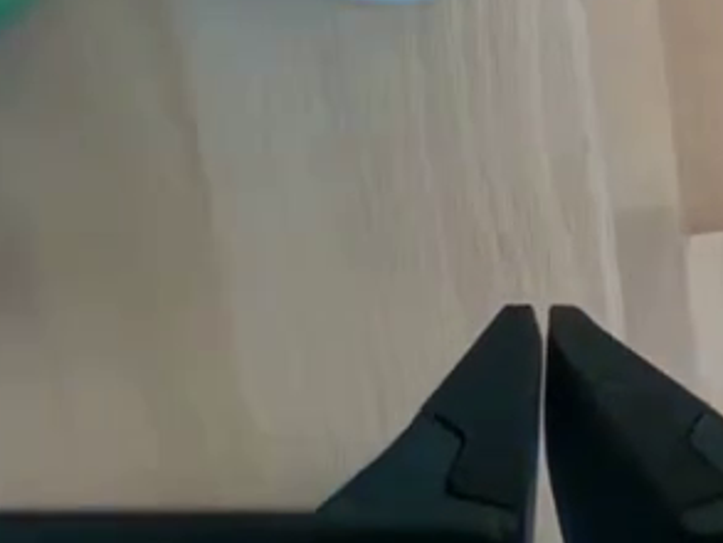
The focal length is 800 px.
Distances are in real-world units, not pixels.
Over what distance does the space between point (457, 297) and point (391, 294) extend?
15mm

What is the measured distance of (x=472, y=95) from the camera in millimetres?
174

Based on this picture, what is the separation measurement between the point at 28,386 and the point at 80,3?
8.0cm

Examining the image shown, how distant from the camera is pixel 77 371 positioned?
7.11 inches

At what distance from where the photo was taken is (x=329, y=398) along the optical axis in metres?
0.18

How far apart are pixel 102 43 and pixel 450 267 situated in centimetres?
8.7

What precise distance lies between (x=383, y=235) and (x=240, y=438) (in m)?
0.05

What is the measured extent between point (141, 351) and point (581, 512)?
0.12 metres

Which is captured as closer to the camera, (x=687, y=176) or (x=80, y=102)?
(x=80, y=102)

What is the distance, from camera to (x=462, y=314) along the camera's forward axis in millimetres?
183

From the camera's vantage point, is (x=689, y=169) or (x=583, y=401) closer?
(x=583, y=401)

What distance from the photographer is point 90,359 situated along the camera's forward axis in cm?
18.0

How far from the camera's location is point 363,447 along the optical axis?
0.613 ft

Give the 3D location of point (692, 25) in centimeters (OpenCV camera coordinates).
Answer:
(14.1, -10.5, 32.0)

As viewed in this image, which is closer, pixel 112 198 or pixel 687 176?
pixel 112 198

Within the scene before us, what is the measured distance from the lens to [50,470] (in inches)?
7.24

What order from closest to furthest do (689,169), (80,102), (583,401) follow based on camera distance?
(583,401), (80,102), (689,169)

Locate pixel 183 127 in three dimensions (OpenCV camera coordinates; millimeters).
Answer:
(-37, -31, 173)

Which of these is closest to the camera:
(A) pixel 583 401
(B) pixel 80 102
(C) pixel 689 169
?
(A) pixel 583 401

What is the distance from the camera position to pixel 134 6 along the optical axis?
169mm

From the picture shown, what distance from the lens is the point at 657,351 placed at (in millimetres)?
344

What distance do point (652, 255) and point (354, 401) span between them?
20.2 centimetres

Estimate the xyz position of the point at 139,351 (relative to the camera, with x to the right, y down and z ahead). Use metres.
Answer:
(-0.046, 0.017, 0.181)
